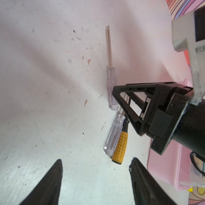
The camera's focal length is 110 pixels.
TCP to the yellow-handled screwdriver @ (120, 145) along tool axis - 9 cm
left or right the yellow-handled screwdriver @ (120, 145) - Right
